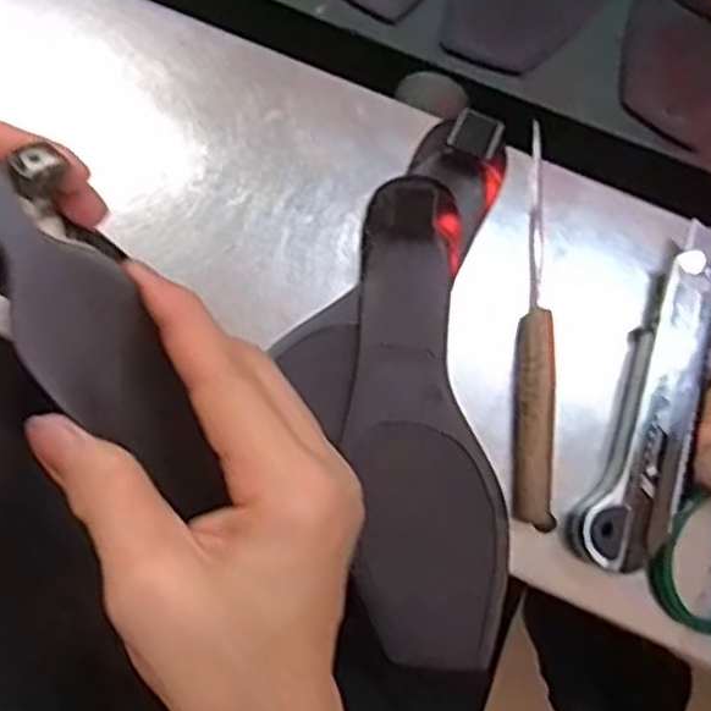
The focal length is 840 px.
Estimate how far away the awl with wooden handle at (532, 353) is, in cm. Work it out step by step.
Edge pixels: (535, 120), (532, 529)
True size ≈ 19.7 cm
Size in the image = sqrt((535 - 532)^2 + (529 - 120)^2) = 409 px
Distance from the camera = focal length * true size / size in the image = 840 * 19.7 / 409 = 40.5 cm
